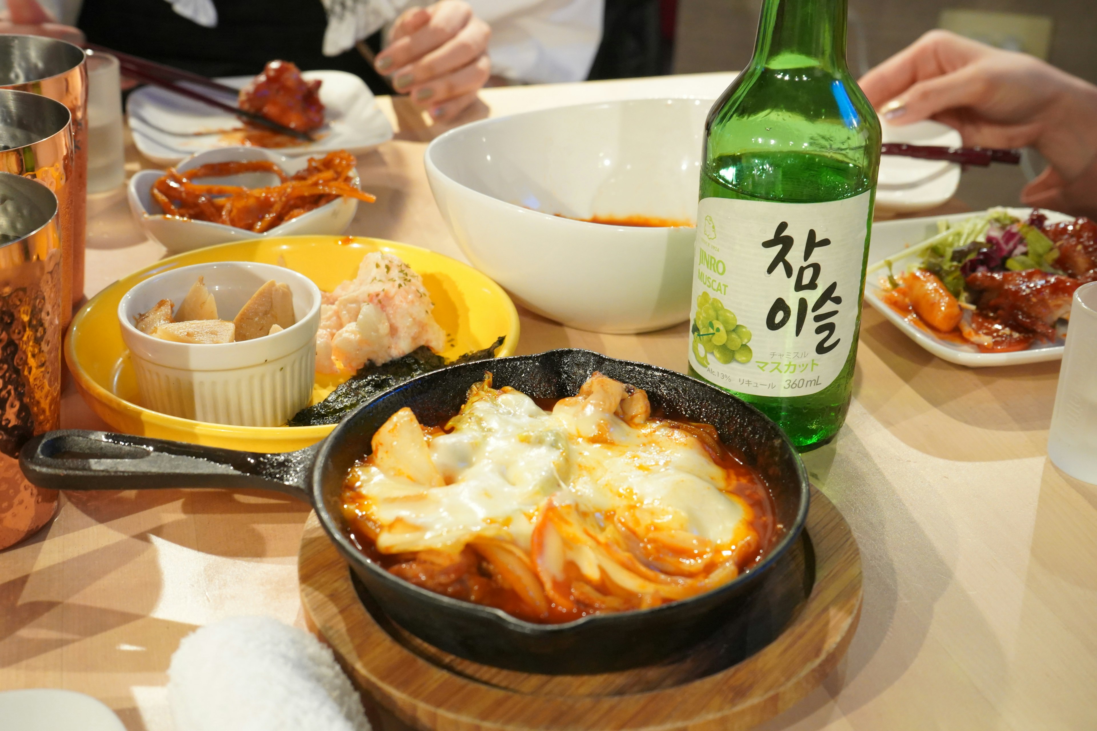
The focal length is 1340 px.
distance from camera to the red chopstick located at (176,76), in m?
around 0.826 m
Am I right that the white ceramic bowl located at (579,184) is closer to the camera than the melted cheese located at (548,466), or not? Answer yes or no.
no
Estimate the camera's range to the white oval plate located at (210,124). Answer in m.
around 0.833 m
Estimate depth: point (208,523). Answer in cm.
around 50.2 cm
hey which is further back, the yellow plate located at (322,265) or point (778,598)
the yellow plate located at (322,265)
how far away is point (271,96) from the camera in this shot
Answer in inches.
around 32.4 in
